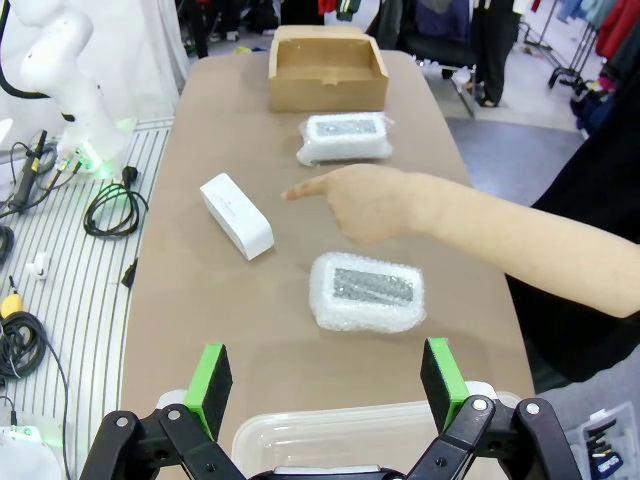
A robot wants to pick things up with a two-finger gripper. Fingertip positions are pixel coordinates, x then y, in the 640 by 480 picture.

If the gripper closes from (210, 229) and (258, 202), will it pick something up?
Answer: Yes

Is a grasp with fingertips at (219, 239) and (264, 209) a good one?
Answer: Yes

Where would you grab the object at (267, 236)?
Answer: [[212, 229], [256, 202]]

